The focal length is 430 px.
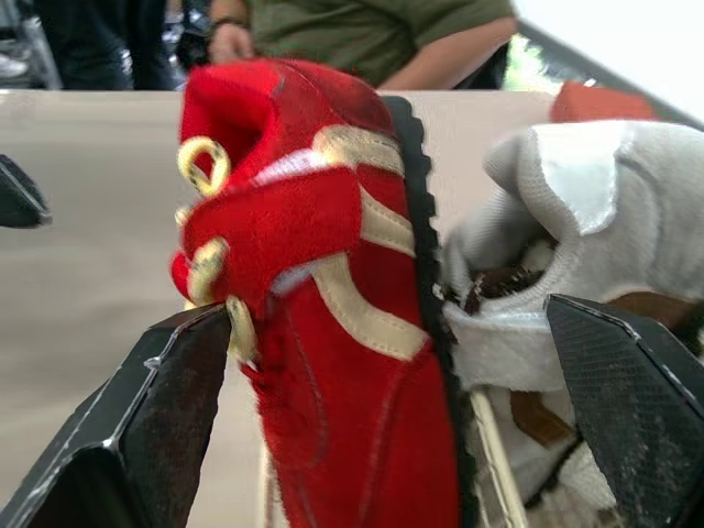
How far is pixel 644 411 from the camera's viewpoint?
67mm

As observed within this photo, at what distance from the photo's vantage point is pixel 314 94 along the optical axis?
116mm

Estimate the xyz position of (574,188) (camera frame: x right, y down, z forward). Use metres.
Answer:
(0.052, -0.018, 0.101)

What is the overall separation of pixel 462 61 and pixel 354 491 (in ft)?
2.226

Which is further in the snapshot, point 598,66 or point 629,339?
point 598,66

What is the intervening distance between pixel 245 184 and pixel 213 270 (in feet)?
0.069

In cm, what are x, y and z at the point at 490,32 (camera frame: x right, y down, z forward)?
(20.5, -34.8, 63.8)

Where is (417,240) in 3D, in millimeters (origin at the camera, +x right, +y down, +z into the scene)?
(19, -7, 127)

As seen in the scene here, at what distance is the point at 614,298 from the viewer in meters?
0.103

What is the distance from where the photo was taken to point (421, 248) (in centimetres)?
12.7

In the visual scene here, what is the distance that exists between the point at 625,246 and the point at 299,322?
7.8 centimetres

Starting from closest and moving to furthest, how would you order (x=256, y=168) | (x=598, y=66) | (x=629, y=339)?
1. (x=629, y=339)
2. (x=256, y=168)
3. (x=598, y=66)

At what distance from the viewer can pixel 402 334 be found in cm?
11.3

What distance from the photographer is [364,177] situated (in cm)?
11.3

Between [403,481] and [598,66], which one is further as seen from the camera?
[598,66]

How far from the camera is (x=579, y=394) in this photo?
0.286 feet

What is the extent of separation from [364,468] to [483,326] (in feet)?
0.151

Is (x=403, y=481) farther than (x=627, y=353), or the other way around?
(x=403, y=481)

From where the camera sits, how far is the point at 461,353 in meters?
0.120

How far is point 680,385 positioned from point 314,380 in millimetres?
71

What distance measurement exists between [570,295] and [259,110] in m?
0.090

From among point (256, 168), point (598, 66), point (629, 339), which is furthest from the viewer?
point (598, 66)

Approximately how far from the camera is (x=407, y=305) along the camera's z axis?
0.387 feet
